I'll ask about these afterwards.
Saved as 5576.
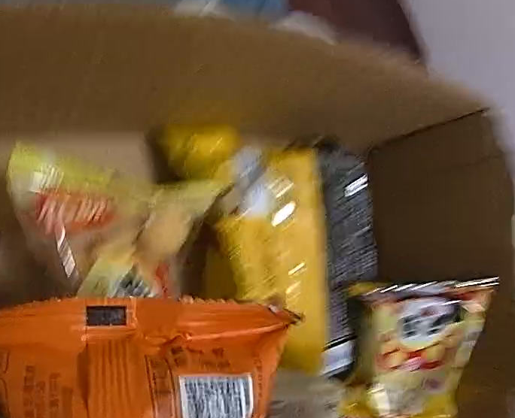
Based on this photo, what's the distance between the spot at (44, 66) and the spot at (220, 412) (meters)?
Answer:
~0.120 m
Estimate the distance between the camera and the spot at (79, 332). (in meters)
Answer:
~0.083 m
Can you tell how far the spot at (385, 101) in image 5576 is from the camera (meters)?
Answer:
~0.216 m
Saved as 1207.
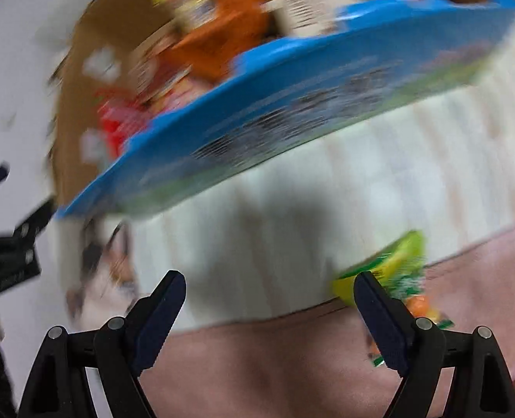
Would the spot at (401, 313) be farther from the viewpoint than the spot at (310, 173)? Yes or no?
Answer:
no
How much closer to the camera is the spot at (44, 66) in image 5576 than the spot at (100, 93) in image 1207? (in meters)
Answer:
0.022 m
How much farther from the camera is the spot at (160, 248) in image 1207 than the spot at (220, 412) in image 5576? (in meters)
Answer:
0.123 m
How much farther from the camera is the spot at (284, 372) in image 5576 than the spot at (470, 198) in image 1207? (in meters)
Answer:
0.080 m
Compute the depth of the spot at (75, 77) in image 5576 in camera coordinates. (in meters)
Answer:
~0.150 m
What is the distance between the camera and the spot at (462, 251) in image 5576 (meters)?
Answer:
~0.252 m
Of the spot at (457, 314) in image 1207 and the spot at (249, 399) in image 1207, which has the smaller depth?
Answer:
the spot at (457, 314) in image 1207
